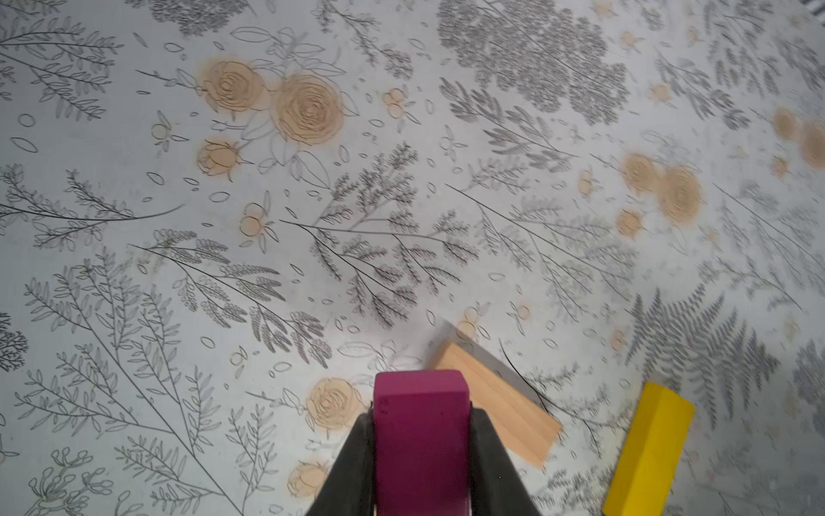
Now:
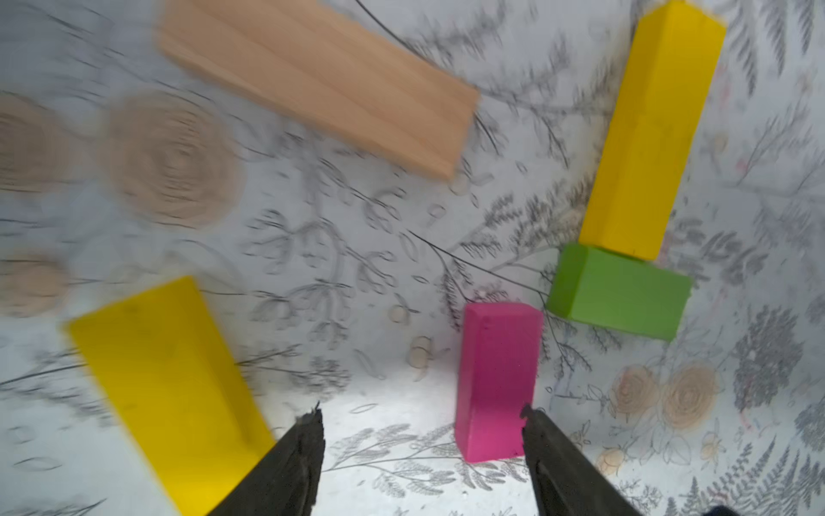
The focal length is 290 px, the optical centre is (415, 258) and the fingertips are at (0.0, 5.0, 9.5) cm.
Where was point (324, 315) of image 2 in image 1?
out of view
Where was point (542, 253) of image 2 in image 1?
[579, 511]
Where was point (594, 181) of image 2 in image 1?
[615, 470]
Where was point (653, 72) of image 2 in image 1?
[654, 425]
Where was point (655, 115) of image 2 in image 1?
[653, 449]
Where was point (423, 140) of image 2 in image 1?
[529, 446]
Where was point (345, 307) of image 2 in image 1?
out of view
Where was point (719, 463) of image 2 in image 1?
out of view
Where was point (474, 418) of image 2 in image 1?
out of view
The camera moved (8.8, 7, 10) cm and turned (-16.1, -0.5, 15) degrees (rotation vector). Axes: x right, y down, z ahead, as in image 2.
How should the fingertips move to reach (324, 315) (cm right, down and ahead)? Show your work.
In image 1: out of view, so can't triangulate
Depth by eye ≈ 11.2 cm
Right of the camera ≈ -3.5 cm
Down from the camera ≈ 2.0 cm
From the fingertips = (right, down, depth) − fingertips = (-3.5, 2.0, 11.2) − (0.0, 5.0, 9.5) = (-3.5, -3.0, 1.7) cm
Between the fingers? no
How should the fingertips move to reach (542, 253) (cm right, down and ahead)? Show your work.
In image 1: (579, 511)
Lens distortion: small, but non-square pixels can throw off triangulation
Depth by eye ≈ 12.9 cm
Right of the camera = (x − centre x) × depth / focal length = (542 − 415) × 12.9 / 290 = 5.6 cm
Down from the camera = (y − centre y) × depth / focal length = (253 − 258) × 12.9 / 290 = -0.2 cm
From the fingertips = (right, down, depth) − fingertips = (5.6, -0.2, 12.9) − (0.0, 5.0, 9.5) = (5.6, -5.2, 3.4) cm
Between the fingers? no
